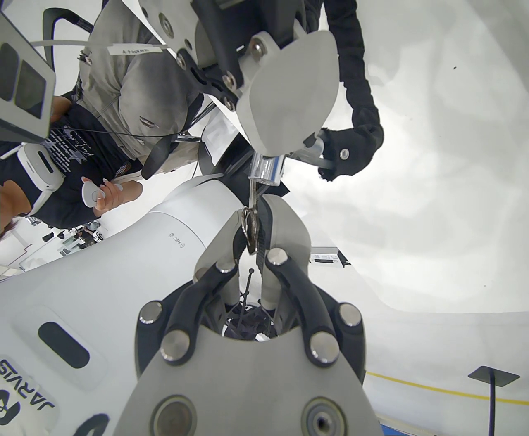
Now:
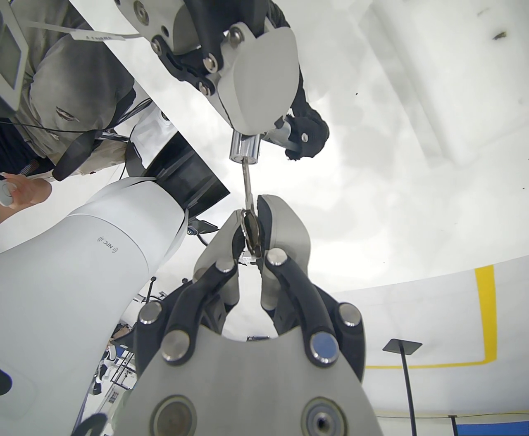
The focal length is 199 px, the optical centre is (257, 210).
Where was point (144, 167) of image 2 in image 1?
[214, 164]
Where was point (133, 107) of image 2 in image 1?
[203, 109]
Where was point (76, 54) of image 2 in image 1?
[151, 66]
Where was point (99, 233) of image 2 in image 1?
[170, 229]
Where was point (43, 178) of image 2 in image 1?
[132, 179]
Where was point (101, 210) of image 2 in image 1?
[173, 208]
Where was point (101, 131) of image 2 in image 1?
[176, 135]
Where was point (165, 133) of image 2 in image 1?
[230, 131]
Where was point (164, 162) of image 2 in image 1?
[231, 158]
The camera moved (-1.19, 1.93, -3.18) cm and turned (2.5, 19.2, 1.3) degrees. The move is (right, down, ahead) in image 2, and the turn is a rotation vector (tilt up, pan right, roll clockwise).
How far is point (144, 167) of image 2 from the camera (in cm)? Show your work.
In image 1: (214, 164)
Lens distortion: small
Without the rotation = (214, 164) rotated by (-2.5, -19.2, -1.3) degrees = (135, 169)
Disparity in x = 135 − 144 = -9 px, too small to triangulate
Estimated depth ≈ 84.8 cm
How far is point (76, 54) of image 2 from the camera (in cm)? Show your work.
In image 1: (151, 66)
Lens distortion: too large to triangulate
Estimated depth ≈ 44.2 cm
